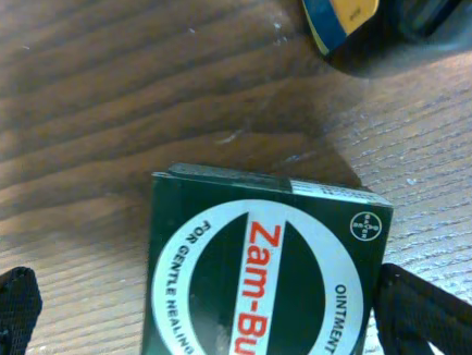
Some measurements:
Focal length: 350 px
Answer left or right: which side of the bottle is the hand on in the photo?
left

Does the green box at [268, 247] fall inside a 0.05 metres band around the gripper's pointing axis? (Note: this means at most that distance away.)
True or false?
true

Destination is the bottle. Moving the green box at [268, 247] there: closer to the camera or farther from the camera?
closer

